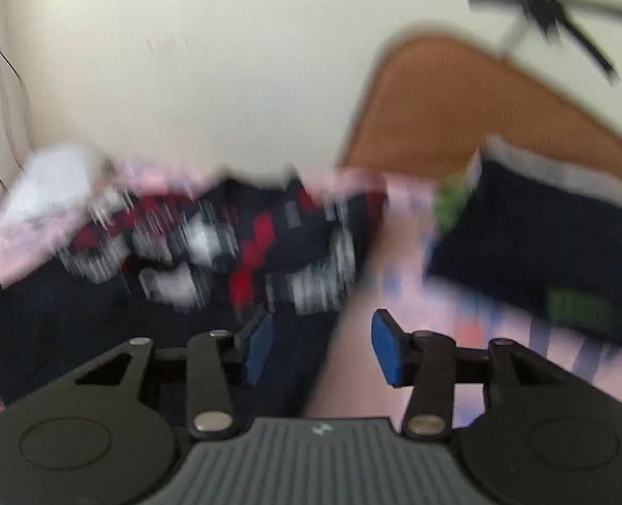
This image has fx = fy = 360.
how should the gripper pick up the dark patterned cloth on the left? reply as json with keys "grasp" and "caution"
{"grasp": "pinch a raised fold near the top and lift slowly", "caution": "avoid catching the sheet underneath"}
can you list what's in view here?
there's a patterned dark cloth, a folded dark item, a whitish bundle, a pink patterned sheet, a brown curved panel, a pale wall and a black gripper with blue pads.
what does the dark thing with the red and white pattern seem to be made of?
soft fabric
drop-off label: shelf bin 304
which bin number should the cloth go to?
bin 304
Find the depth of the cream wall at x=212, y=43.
40.4 cm
